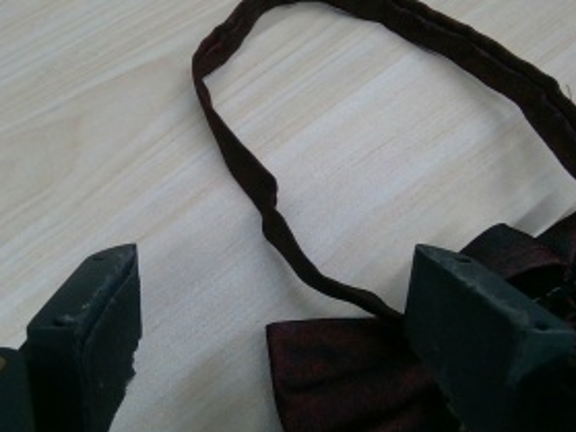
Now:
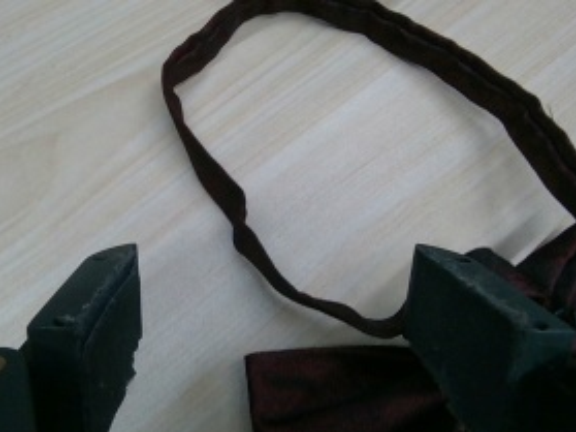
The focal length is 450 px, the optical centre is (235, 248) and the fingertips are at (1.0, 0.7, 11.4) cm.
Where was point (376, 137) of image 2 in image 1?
[393, 120]
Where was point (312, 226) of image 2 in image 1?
[330, 204]
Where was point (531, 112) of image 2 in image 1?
[549, 94]
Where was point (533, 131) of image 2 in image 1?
[551, 112]
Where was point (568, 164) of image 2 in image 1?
out of view
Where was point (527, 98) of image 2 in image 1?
[545, 80]
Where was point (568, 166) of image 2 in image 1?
out of view
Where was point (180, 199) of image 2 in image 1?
[202, 177]
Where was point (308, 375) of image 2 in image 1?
[328, 344]
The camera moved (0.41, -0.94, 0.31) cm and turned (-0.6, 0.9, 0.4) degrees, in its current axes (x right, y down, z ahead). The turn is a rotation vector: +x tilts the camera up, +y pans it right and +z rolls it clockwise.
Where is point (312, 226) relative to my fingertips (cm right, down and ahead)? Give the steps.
Same point in image 1: (330, 204)
Lens distortion: small
Without the rotation = (330, 204) rotated by (0.6, -0.9, -0.4) degrees = (322, 199)
Disparity in y = 199 - 226 = -27 px
Pixels from centre = 199 - 248 = -49 px
Depth = (focal length × move down - pixels from centre × move ahead) / disparity = (450 × (-0.94) - (-49) × 0.31) / (-27) = (-423 - (-15.19)) / (-27) = -407.81 / (-27) = 15.1 cm
Right of the camera = (x - centre x) × depth / focal length = (312 - 235) × 15.1 / 450 = 2.6 cm
Down from the camera = (y - centre y) × depth / focal length = (226 - 248) × 15.1 / 450 = -0.7 cm
Offset = (right, down, depth) - fingertips = (2.6, -0.7, 15.1) - (1.0, 0.7, 11.4) = (1.6, -1.4, 3.7) cm
Between the fingers? no
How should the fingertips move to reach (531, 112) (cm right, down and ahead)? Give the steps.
Same point in image 1: (549, 94)
Lens distortion: small
Without the rotation = (549, 94) rotated by (0.6, -0.9, -0.4) degrees = (539, 88)
Disparity in y = 88 - 112 = -24 px
Pixels from centre = 88 - 248 = -160 px
Depth = (focal length × move down - pixels from centre × move ahead) / disparity = (450 × (-0.94) - (-160) × 0.31) / (-24) = (-423 - (-49.6)) / (-24) = -373.4 / (-24) = 15.6 cm
Right of the camera = (x - centre x) × depth / focal length = (531 - 235) × 15.6 / 450 = 10.3 cm
Down from the camera = (y - centre y) × depth / focal length = (112 - 248) × 15.6 / 450 = -4.7 cm
Offset = (right, down, depth) - fingertips = (10.3, -4.7, 15.6) - (1.0, 0.7, 11.4) = (9.3, -5.4, 4.2) cm
Between the fingers? no
